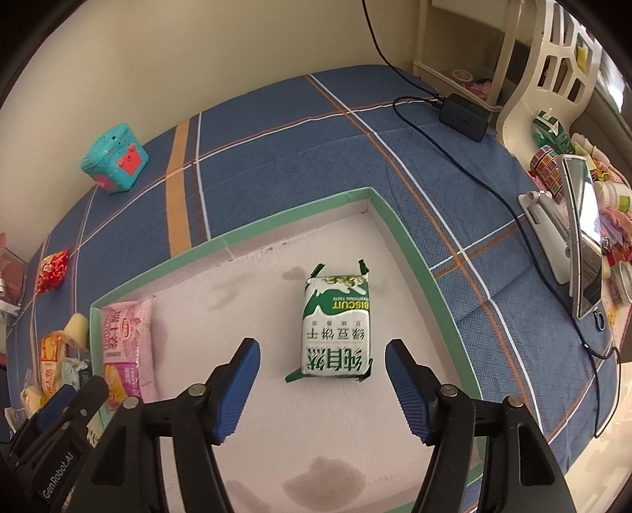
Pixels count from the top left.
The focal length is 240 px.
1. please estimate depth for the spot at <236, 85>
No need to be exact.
12 inches
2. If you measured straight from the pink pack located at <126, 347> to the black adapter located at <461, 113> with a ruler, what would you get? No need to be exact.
17 inches
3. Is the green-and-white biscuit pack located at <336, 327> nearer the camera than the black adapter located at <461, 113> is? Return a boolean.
true
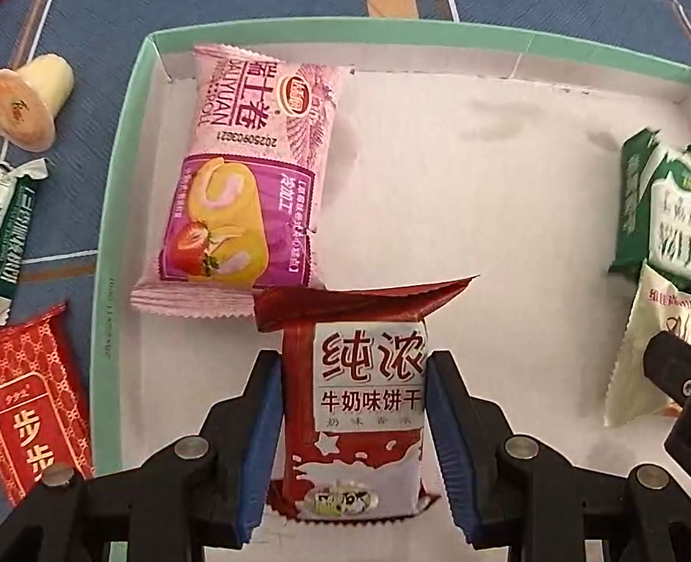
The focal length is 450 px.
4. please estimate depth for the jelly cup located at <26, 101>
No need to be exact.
6 inches
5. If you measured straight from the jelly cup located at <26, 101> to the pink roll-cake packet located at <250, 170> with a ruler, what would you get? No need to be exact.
5 inches
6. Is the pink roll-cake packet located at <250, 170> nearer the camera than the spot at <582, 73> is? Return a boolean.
true
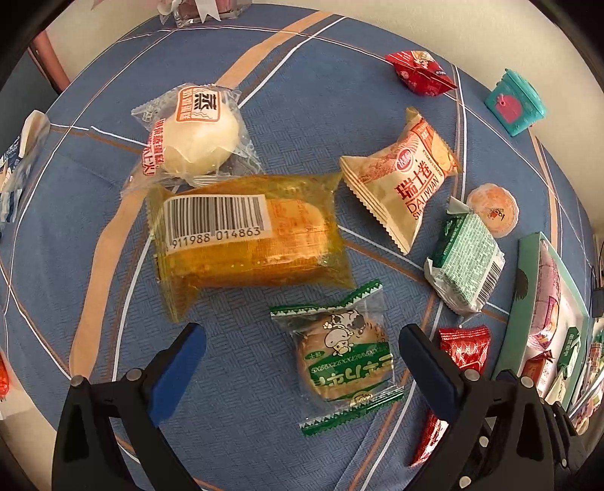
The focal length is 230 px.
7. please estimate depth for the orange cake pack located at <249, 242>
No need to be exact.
4 inches
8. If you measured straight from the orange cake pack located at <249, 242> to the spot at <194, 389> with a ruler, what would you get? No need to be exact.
4 inches
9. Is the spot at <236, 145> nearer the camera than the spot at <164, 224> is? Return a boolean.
false
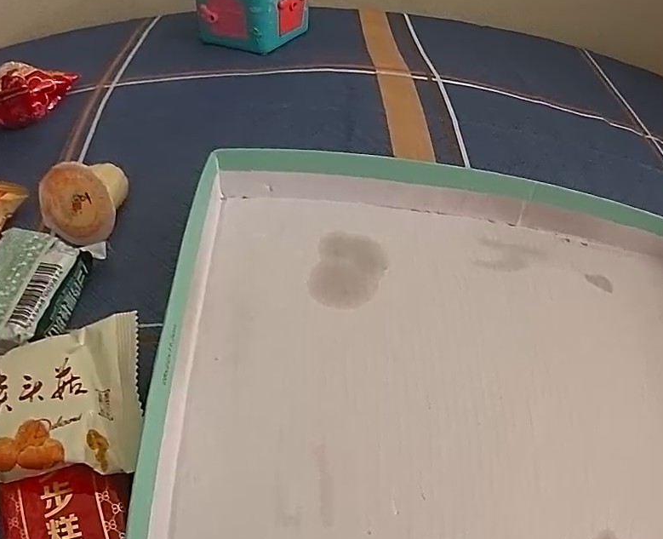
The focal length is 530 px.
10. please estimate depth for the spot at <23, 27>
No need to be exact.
19 inches
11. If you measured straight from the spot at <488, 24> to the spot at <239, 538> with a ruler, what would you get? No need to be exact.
22 inches
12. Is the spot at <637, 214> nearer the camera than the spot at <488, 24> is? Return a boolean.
true
